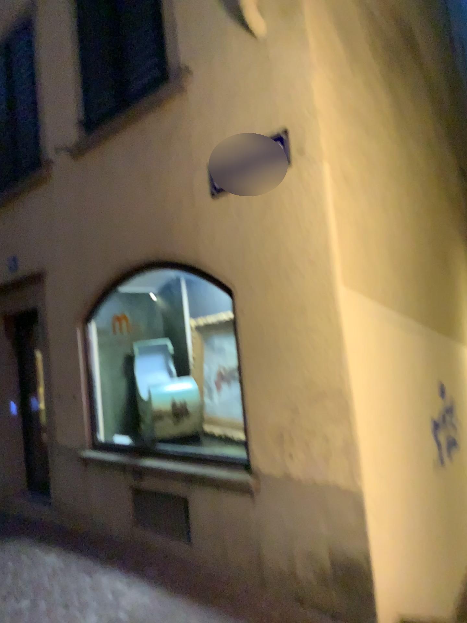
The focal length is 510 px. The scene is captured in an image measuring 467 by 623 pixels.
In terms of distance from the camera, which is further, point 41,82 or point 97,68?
point 41,82

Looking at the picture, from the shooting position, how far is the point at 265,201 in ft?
9.60

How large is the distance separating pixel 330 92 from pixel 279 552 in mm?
2595

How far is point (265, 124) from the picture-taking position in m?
2.91

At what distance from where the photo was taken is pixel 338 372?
259 centimetres

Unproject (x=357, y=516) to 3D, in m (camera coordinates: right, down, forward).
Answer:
(0.61, 1.03, 2.51)

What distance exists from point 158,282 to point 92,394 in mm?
1310

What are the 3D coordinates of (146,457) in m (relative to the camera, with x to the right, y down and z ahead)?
(-0.64, 1.13, 3.80)

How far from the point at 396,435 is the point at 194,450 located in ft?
4.35

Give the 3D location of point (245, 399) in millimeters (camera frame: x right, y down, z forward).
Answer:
(79, 561, 3049)

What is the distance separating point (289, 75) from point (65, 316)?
2.81 metres

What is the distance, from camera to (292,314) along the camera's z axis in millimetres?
2805

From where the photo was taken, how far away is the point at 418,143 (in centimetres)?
438

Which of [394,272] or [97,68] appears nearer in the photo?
[394,272]

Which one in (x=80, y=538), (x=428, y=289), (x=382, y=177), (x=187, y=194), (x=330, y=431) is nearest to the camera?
(x=330, y=431)

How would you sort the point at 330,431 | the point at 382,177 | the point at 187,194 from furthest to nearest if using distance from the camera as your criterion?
the point at 382,177 → the point at 187,194 → the point at 330,431

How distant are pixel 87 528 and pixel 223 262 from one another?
104 inches

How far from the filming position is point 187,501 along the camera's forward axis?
3484 mm

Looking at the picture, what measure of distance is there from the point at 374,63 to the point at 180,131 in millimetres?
1644

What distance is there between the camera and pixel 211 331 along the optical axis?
173 inches

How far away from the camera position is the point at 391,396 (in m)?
3.18

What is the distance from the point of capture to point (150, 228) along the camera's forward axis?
12.2ft

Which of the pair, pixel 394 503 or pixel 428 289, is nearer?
pixel 394 503
